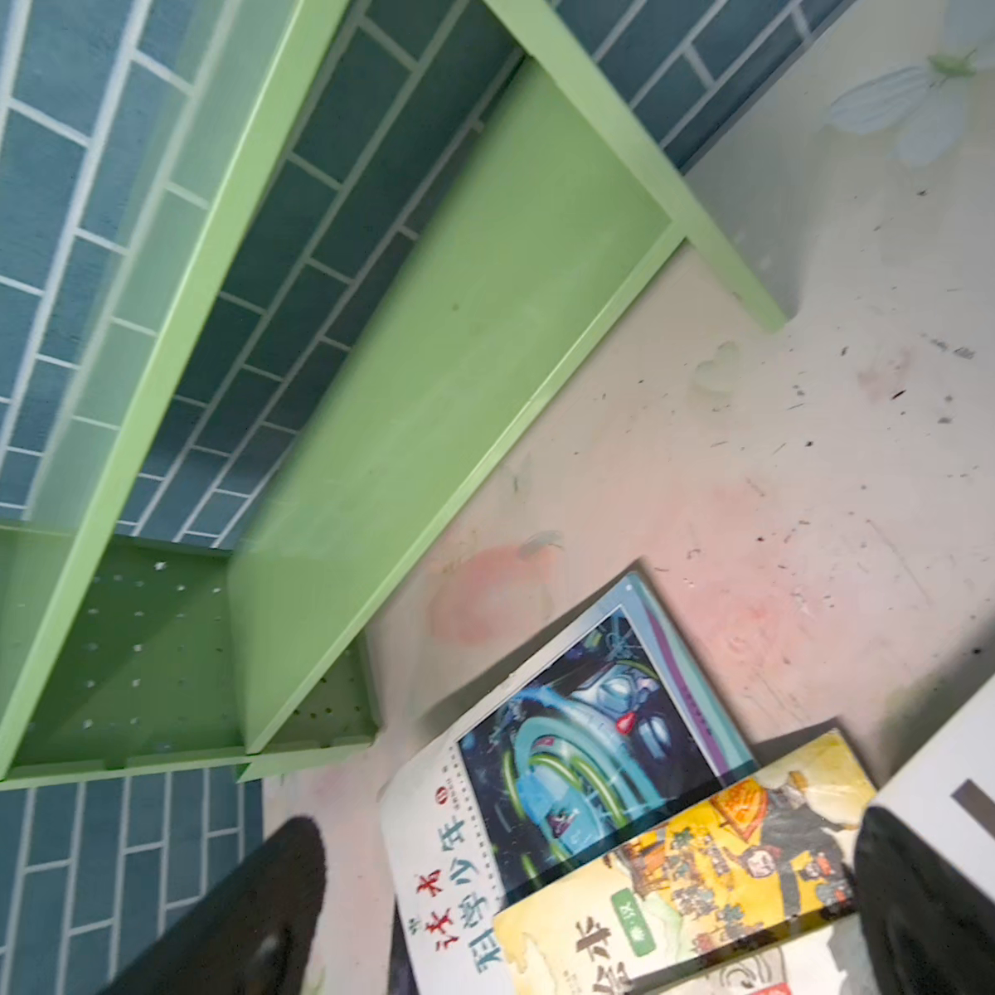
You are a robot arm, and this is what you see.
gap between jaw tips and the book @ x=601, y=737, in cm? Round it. It's 27 cm.
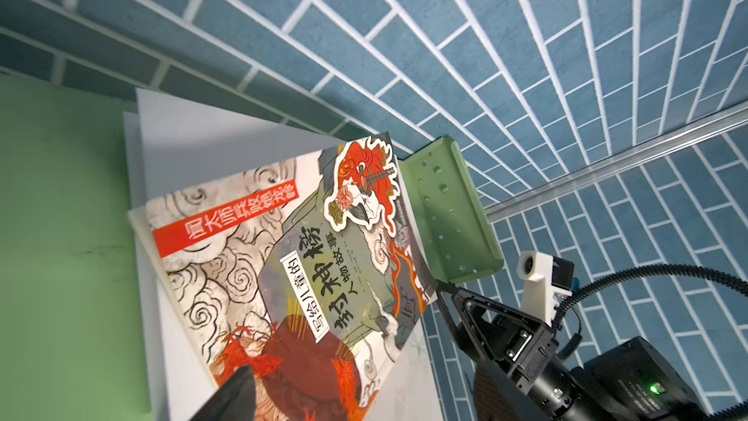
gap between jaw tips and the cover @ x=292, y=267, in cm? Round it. It's 11 cm.
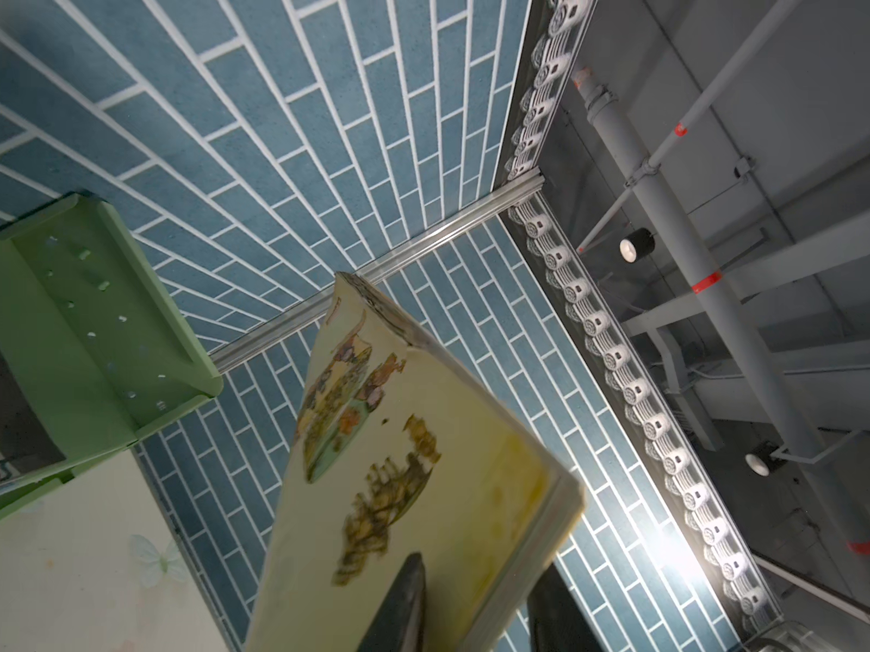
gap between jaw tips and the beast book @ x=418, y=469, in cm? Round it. It's 3 cm.
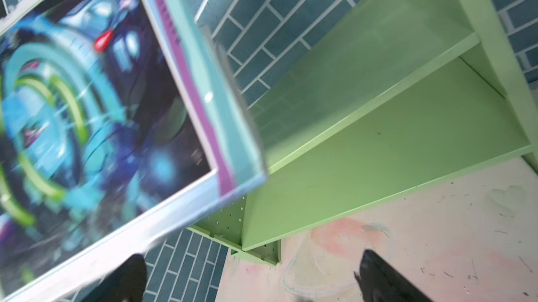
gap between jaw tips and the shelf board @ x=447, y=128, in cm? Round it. It's 33 cm.
